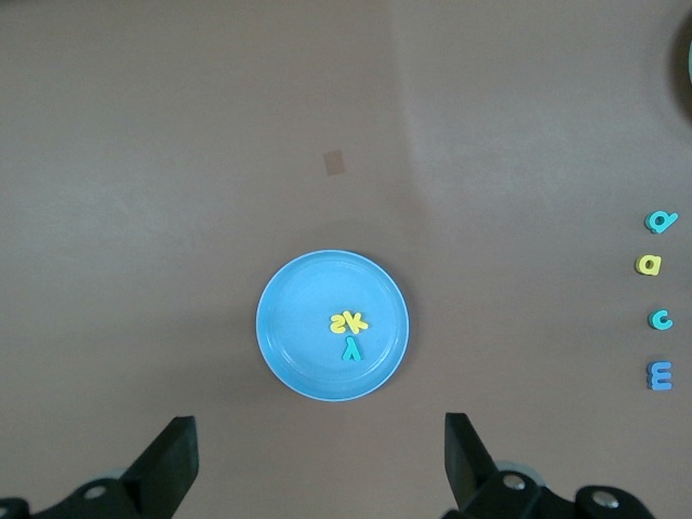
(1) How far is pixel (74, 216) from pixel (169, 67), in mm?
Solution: 244 millimeters
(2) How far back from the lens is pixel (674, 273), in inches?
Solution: 20.6 inches
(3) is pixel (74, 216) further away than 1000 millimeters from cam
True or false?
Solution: false
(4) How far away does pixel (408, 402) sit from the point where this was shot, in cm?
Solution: 56.3 centimeters
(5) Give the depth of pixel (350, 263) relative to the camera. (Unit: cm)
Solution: 54.5 centimeters
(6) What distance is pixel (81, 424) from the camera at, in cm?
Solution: 60.3 centimeters
